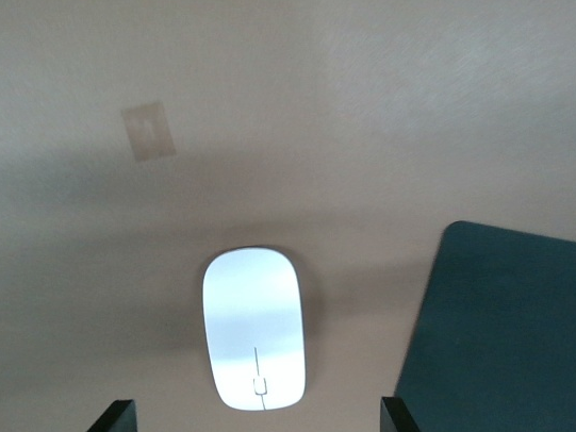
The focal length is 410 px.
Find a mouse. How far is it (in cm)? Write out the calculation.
Location: (253, 343)
Edge pixels: (205, 333), (303, 325)
Apparent span = √((303 − 205)² + (333 − 325)²) = 98 px
True span ≈ 5.9 cm
Distance from the camera = focal length × true span / apparent span = 410 × 5.9 / 98 = 24.7 cm
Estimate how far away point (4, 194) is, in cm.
23.9
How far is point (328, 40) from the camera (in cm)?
22.0
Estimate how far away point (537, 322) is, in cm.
27.2
